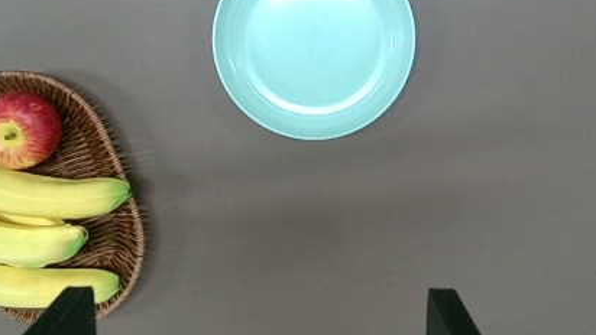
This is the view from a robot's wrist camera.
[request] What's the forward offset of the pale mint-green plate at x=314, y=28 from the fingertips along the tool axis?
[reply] I'd say 409 mm.
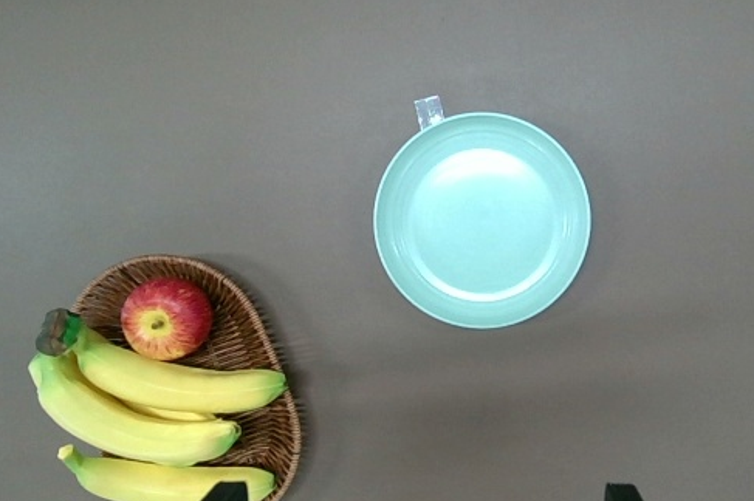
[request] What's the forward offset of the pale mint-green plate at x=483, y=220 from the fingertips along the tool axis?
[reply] I'd say 410 mm.
